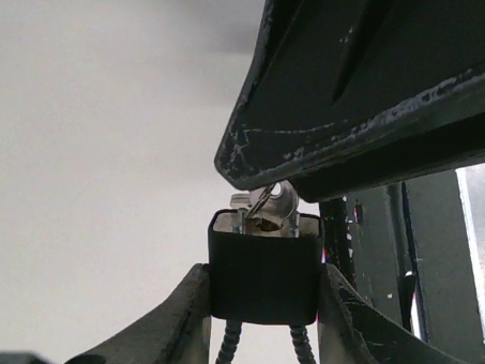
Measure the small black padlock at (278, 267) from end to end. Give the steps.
True size: about 3.2 cm
Opposite edges: (209, 265), (320, 269)
Size in pixels = sqrt((320 - 209)^2 + (269 - 265)^2) = 111 px
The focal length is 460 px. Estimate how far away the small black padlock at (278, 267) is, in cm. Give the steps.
Distance = focal length * true size / size in pixels = 460 * 3.2 / 111 = 13.3 cm
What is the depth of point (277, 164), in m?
0.104
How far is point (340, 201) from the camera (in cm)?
39.1
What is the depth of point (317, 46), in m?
0.096
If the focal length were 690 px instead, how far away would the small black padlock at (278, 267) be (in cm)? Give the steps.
Distance = focal length * true size / size in pixels = 690 * 3.2 / 111 = 19.9 cm
